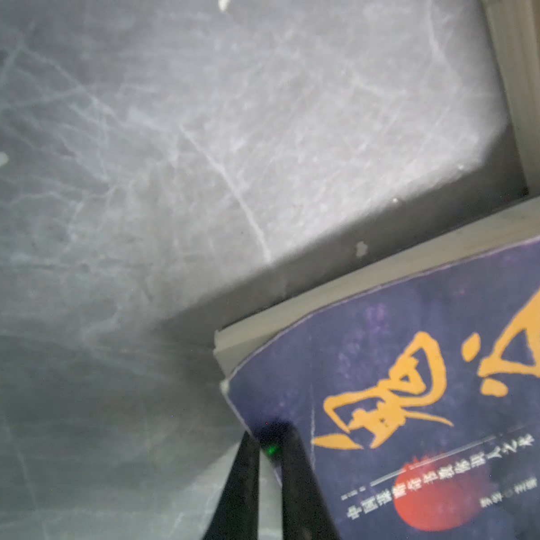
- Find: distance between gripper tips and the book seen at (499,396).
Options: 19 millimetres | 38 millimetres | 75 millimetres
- 75 millimetres
